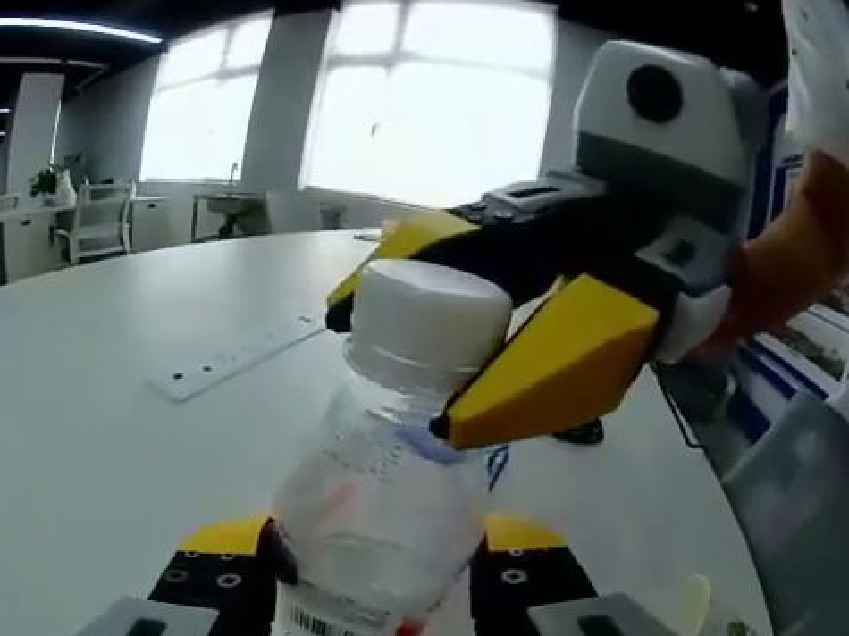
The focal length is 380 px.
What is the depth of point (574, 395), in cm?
6.8
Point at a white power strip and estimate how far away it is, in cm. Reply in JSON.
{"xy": [186, 379], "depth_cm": 33.3}
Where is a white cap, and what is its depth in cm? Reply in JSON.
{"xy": [428, 322], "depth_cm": 6.5}
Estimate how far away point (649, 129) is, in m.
0.090
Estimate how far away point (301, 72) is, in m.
2.410
